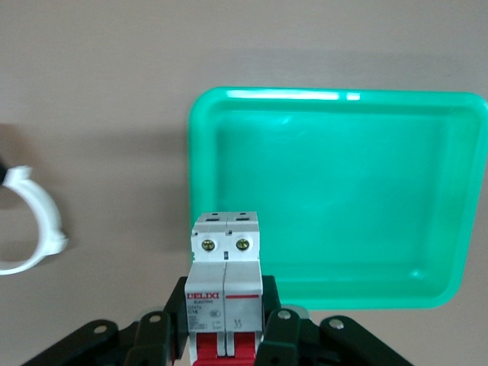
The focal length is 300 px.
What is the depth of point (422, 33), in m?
0.326
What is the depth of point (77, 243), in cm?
36.7
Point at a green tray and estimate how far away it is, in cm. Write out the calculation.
Location: (360, 181)
Edges: (334, 308), (339, 90)
Size in pixels = √((339 − 334)² + (308 − 90)²) = 218 px
Actual size ≈ 26.2 cm
Depth = focal length × actual size / size in pixels = 300 × 26.2 / 218 = 36.1 cm
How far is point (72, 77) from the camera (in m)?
0.323
